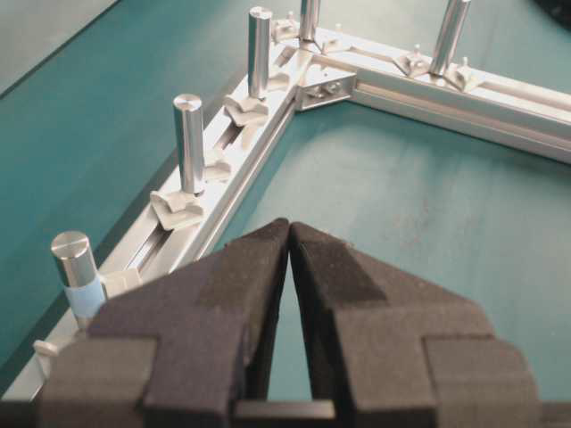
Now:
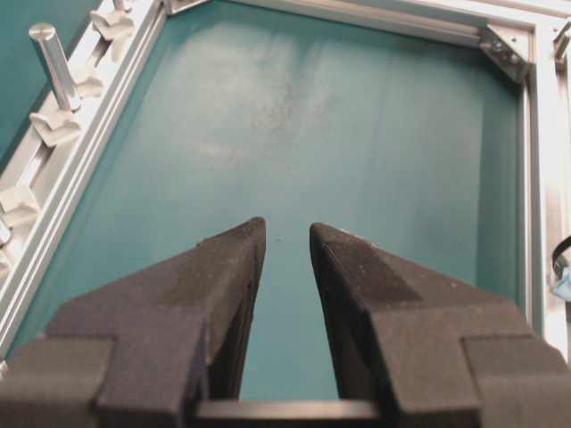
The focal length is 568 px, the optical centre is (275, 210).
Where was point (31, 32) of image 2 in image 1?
[177, 101]
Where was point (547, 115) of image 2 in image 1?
out of view
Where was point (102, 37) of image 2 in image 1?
[232, 123]
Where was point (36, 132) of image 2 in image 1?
[153, 213]
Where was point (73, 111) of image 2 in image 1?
[196, 194]
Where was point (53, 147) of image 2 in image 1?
[170, 231]
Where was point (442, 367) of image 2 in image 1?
on the gripper
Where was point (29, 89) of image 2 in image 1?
[144, 168]
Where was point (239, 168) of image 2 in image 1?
hidden
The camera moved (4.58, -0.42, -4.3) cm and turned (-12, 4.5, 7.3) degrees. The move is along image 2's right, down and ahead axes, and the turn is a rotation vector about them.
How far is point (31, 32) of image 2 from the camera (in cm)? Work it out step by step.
Match in image 1: (177, 101)
Lens distortion: small
With the camera's turn undone = (177, 101) rotated by (12, -4.5, -7.3) degrees = (100, -15)
Disparity in x = 100 − 31 = 69 px
Pixels from centre = 100 − 275 = -175 px
Depth = (focal length × move right − pixels from centre × move ahead) ÷ disparity = (568 × 4.58 − (-175) × (-4.3)) ÷ 69 = (2601.44 − 752.5) ÷ 69 = 1848.94 ÷ 69 = 26.8 cm
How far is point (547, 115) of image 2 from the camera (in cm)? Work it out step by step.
Match in image 1: out of view, so can't triangulate
Depth by eye ≈ 33.9 cm
